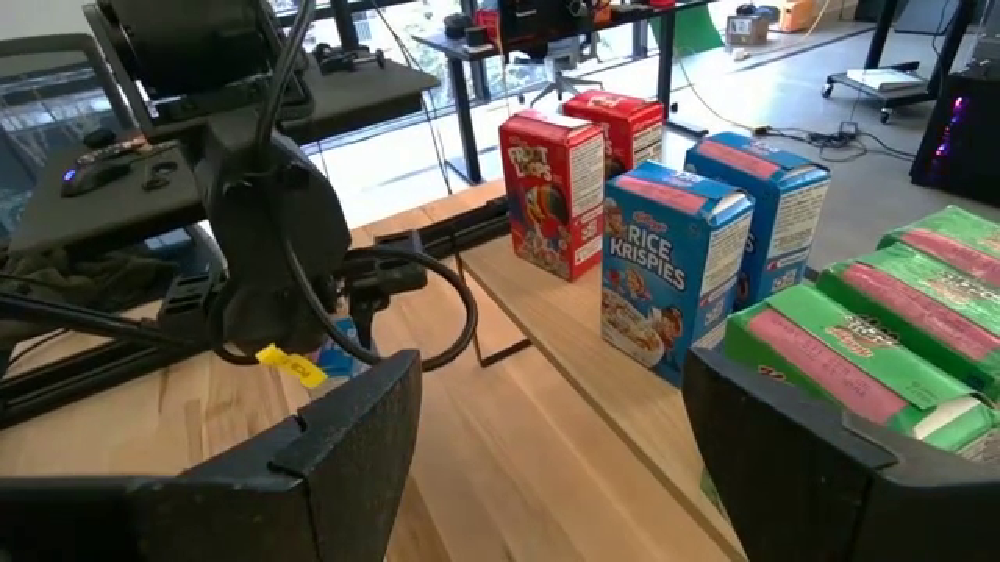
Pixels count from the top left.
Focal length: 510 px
**To tow the green cereal box located at 894,286 further from the centre of the photo, which side of it should the rope be tied to, left or right?
(A) right (B) left**
(A) right

**If the blue cereal box located at 678,216 were pushed sideways toward the image's nearest edge, would it go left or right?
(A) right (B) left**
(A) right

